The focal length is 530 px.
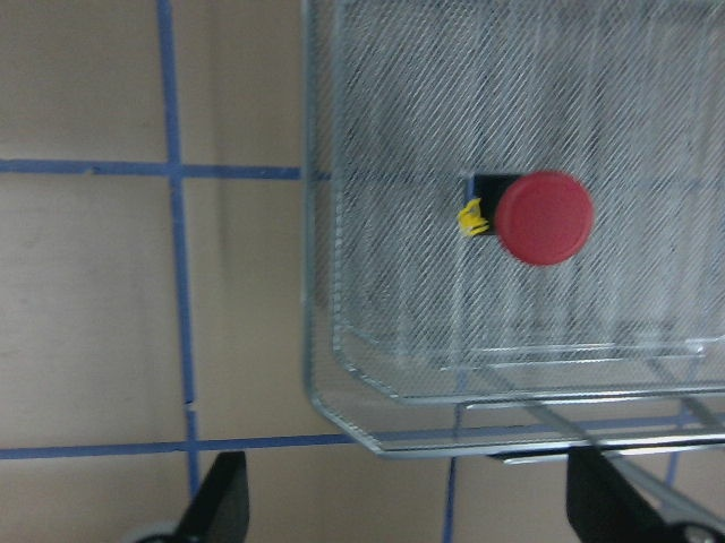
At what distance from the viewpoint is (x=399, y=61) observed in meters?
0.38

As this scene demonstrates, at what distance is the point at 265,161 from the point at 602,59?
0.27m

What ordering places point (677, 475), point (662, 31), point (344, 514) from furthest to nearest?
point (677, 475), point (344, 514), point (662, 31)

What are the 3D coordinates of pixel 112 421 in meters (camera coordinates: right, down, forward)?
(-0.214, 0.128, 0.447)

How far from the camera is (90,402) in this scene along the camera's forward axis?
0.44m

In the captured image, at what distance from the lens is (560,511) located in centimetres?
53.7

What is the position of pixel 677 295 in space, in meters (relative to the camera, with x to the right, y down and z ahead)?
(0.265, 0.021, 0.446)

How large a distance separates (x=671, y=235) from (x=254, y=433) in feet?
1.29

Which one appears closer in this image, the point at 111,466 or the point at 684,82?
the point at 684,82

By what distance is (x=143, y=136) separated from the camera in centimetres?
39.0

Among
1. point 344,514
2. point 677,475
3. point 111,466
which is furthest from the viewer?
point 677,475

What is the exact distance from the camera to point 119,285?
41.8 centimetres

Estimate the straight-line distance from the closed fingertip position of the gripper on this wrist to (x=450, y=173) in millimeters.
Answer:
285

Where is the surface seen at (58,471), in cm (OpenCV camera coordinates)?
(-26.5, 17.3, 45.3)

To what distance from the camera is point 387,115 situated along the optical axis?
393 mm

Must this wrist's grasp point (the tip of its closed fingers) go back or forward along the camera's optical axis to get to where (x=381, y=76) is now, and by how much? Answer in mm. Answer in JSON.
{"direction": "forward", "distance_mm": 226}

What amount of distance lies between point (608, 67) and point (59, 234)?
435mm

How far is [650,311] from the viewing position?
446mm

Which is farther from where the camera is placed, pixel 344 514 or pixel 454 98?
pixel 344 514

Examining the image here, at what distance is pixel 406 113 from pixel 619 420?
360 millimetres

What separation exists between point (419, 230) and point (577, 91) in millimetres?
158

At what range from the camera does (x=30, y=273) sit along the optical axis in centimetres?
40.6

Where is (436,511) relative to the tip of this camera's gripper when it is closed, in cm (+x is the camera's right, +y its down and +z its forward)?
(5.9, 17.8, 35.6)

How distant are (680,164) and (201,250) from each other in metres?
0.39

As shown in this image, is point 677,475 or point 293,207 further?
point 677,475

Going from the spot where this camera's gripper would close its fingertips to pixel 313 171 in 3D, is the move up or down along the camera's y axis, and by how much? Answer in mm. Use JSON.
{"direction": "up", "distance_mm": 136}

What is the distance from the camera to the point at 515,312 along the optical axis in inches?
17.12
